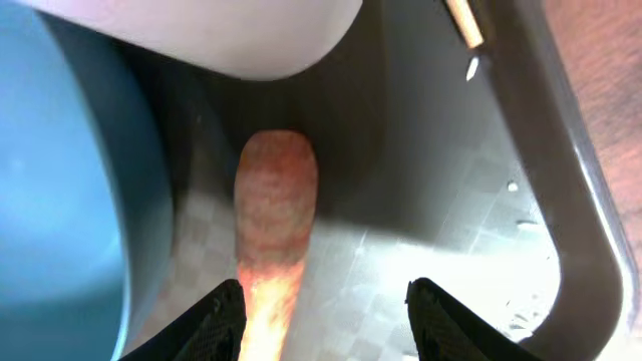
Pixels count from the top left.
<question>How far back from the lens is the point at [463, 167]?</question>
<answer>11.1cm.</answer>
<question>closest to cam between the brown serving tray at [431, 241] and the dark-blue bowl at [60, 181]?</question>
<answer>The brown serving tray.</answer>
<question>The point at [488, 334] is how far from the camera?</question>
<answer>6.4cm.</answer>
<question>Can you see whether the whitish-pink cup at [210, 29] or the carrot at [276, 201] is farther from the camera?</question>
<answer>The carrot.</answer>
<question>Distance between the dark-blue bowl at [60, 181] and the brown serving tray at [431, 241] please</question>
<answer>16.7cm.</answer>
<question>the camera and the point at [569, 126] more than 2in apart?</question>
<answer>Yes.</answer>
